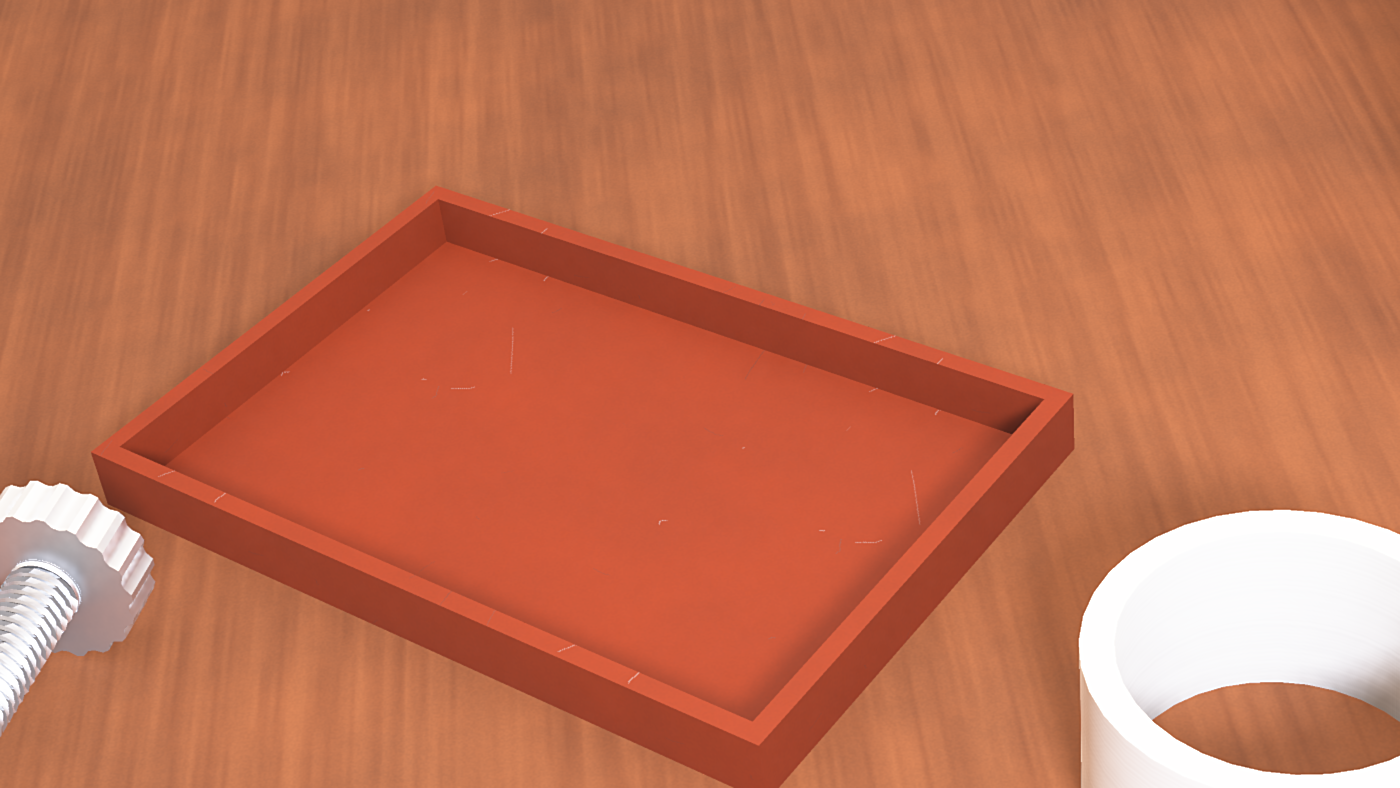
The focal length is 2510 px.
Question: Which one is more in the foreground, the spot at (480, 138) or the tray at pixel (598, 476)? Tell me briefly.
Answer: The tray at pixel (598, 476), it seems.

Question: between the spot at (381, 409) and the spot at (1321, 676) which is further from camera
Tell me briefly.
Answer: The spot at (381, 409), I'd say.

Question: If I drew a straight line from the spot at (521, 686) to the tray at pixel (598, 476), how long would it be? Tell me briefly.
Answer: Around 3.2 inches.

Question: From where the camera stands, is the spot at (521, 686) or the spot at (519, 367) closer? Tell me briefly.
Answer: That would be the spot at (521, 686).

